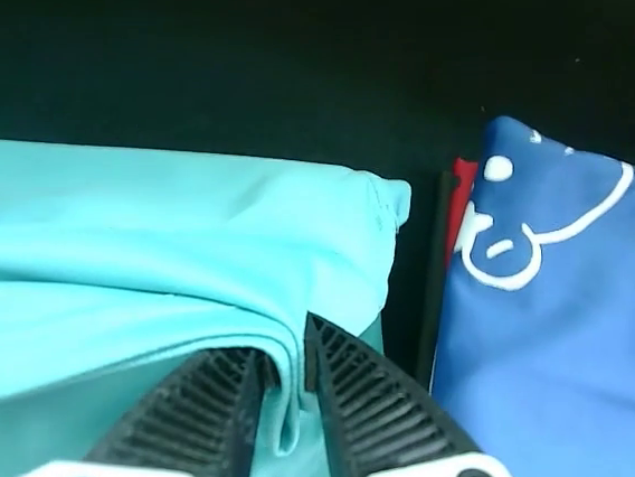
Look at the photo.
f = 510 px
Can you tell how far the surface at (534,221) is from the camera?
202 mm

camera to the surface at (98,1) distance pls
255 mm

Give the 3D distance separating the surface at (400,146) and the surface at (534,221).
86 mm

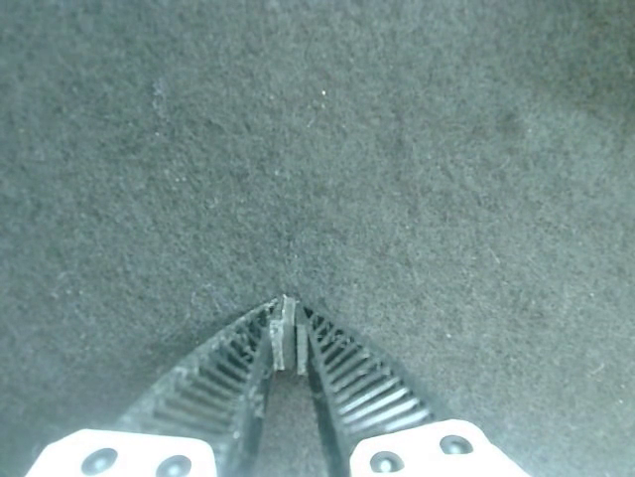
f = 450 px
Can you tell how far the surface at (173,53) is from the camera?
120 mm

camera to the surface at (195,202) distance pls
125 mm

Give the 3D distance separating the surface at (173,53) and the surface at (151,93).
12 mm

